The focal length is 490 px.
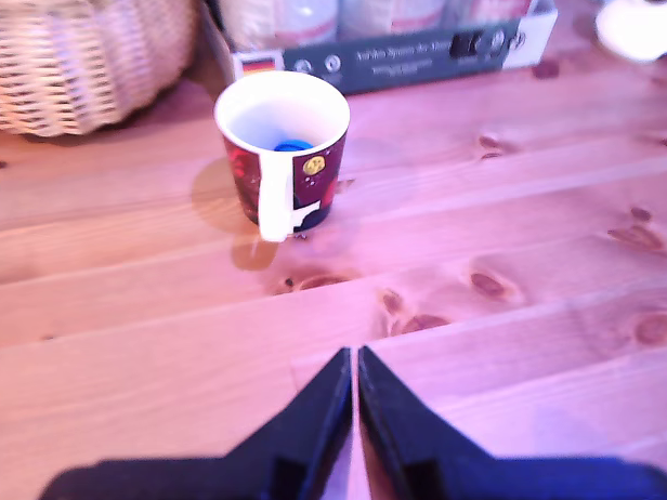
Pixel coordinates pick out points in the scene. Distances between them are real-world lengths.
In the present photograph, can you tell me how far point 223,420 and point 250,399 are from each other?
0.058 ft

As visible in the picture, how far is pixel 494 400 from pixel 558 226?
0.15 m

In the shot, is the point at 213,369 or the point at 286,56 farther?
the point at 286,56

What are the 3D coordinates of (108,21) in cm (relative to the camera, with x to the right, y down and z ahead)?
(-15.2, -15.6, 33.4)

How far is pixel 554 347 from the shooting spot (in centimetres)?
30.5

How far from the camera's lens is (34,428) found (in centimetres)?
25.8

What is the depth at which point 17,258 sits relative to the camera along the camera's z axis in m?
0.32

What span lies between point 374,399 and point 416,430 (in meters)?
0.01

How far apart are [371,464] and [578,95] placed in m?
0.47

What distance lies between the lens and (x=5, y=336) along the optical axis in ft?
0.95

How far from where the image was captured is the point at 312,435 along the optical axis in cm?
8.6

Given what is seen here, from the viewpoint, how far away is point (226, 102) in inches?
12.19

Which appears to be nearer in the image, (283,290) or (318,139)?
(283,290)

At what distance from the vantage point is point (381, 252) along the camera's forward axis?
1.126 ft

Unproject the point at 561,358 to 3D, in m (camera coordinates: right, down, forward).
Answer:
(0.138, 0.066, 0.301)

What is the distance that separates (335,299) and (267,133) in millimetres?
131

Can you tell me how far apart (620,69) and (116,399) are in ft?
1.78

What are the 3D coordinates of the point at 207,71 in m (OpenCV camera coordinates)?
(-0.118, -0.167, 0.462)

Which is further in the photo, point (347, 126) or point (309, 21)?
point (309, 21)

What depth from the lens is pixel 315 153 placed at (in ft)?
0.95

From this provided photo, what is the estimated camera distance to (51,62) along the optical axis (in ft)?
1.07

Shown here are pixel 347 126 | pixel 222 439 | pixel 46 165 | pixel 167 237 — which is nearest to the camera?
pixel 222 439

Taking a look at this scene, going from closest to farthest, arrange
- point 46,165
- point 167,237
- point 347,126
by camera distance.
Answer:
point 347,126 < point 167,237 < point 46,165
